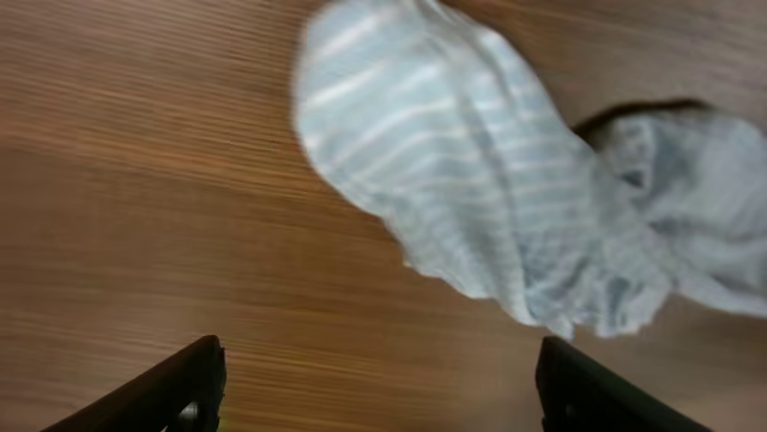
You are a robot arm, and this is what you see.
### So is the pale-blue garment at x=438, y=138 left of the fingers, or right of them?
Right.

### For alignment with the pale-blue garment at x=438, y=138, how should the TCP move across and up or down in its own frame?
Right 1.7 centimetres / up 4.0 centimetres.

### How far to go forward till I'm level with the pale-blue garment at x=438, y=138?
5.0 centimetres.

